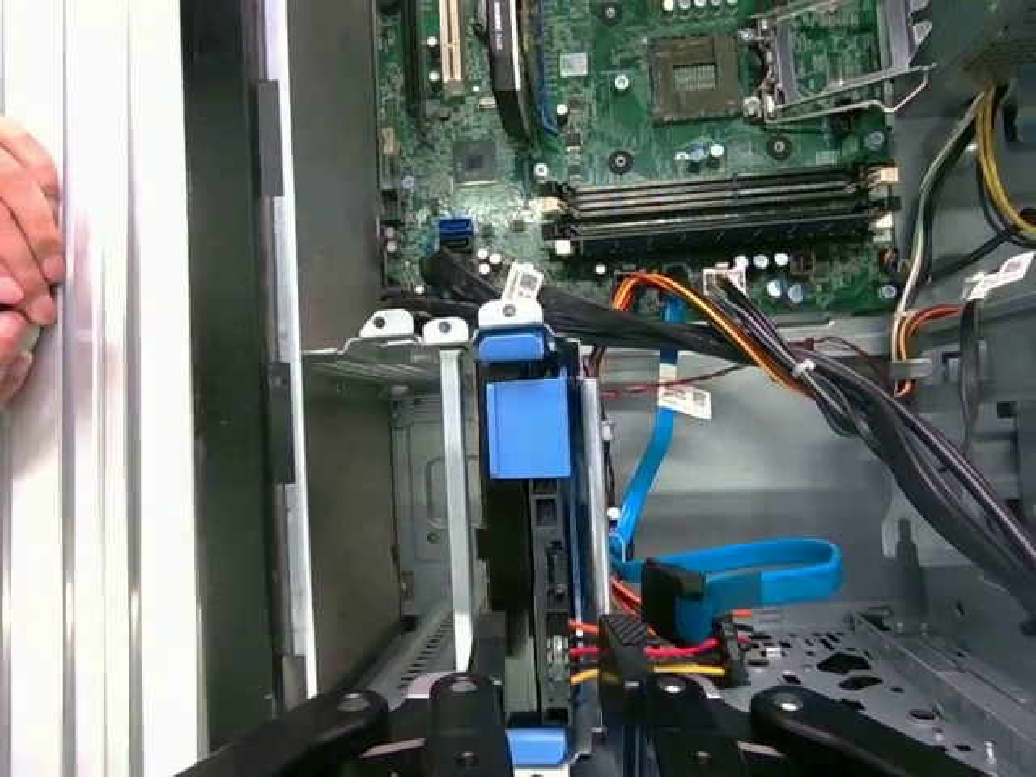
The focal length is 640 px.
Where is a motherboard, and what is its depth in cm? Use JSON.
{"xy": [588, 141], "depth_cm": 31.7}
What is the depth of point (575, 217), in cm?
30.7
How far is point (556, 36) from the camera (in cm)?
32.1
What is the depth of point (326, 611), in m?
0.23
